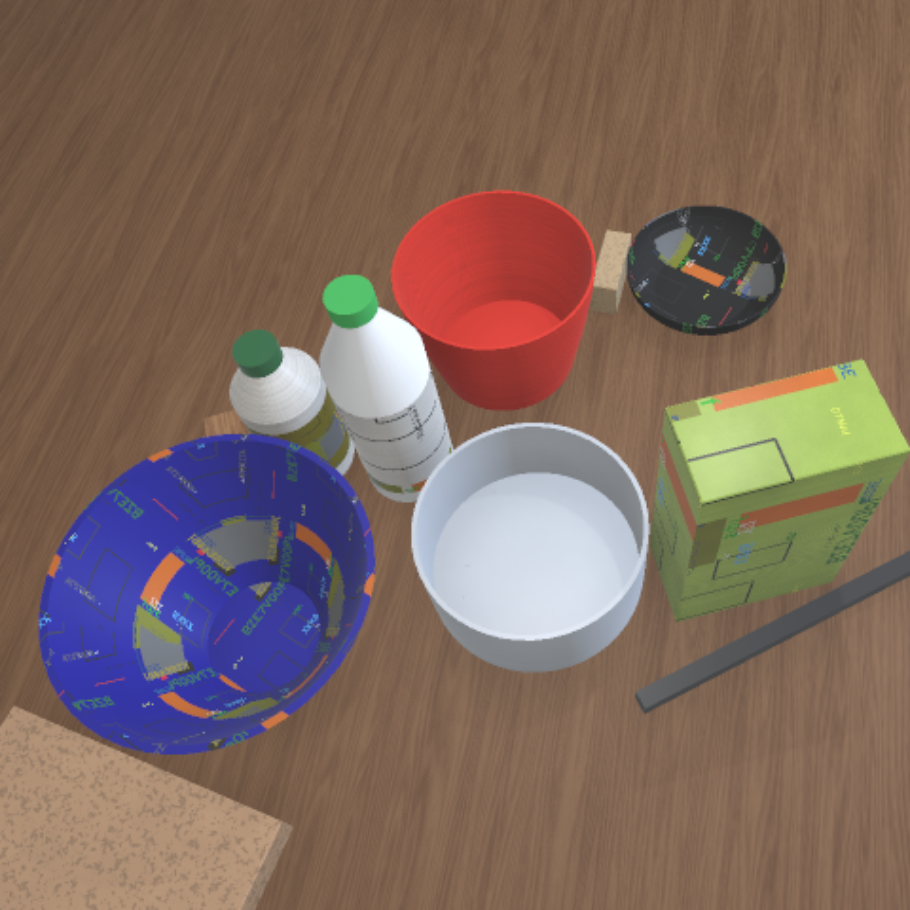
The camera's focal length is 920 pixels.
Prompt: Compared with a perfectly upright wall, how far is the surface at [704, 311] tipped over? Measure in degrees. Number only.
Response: 90

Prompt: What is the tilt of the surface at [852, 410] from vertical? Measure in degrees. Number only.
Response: 90

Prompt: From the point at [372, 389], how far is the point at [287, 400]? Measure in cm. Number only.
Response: 8.2

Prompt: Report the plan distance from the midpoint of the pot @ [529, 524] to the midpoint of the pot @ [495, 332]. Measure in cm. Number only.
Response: 19.1

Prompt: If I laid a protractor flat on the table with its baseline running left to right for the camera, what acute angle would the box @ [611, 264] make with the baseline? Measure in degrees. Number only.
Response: 73

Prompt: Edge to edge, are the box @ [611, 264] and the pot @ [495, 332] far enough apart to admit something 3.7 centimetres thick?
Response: no

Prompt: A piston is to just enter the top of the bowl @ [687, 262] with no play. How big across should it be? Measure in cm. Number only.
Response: 12.5

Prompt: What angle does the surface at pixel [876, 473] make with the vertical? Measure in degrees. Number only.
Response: 0

